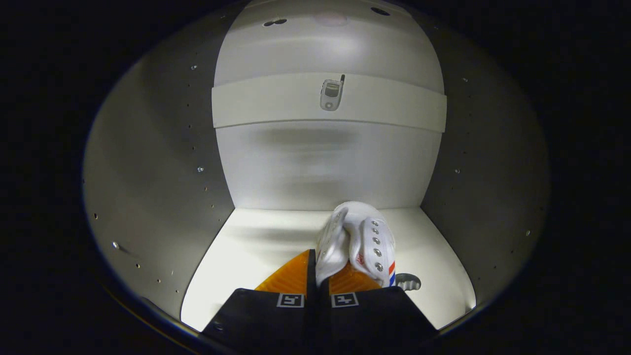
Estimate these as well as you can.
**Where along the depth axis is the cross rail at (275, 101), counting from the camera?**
17.2 cm

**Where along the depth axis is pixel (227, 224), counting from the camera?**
22.0 cm

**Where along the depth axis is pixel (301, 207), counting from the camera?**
25.7 cm

